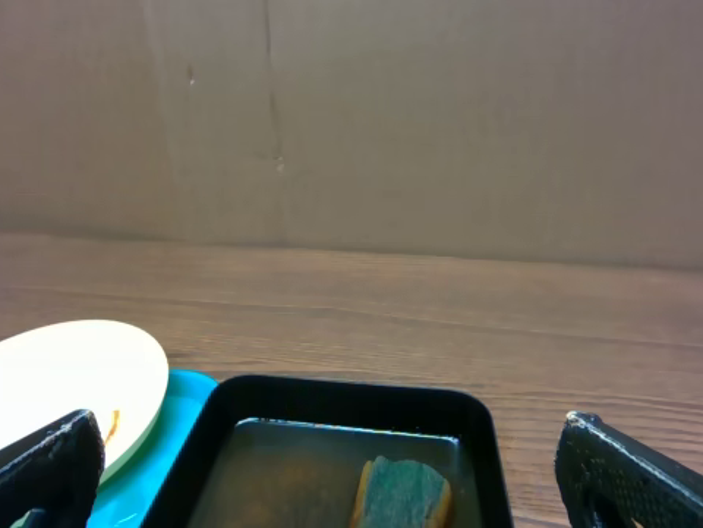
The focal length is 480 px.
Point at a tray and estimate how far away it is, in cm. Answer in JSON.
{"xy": [287, 434], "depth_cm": 33.6}
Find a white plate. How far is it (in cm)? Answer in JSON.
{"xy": [82, 364], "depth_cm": 38.8}
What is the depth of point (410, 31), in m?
0.512
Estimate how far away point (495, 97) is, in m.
0.526
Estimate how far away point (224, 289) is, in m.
0.552
